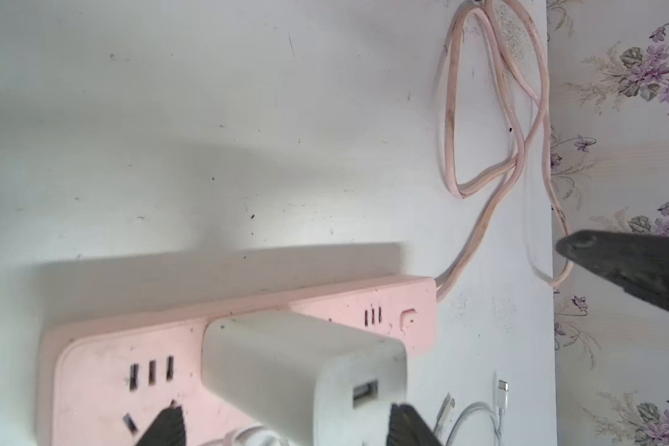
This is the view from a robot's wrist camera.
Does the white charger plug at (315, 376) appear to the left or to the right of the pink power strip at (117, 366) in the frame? right
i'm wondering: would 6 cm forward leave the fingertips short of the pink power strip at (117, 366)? No
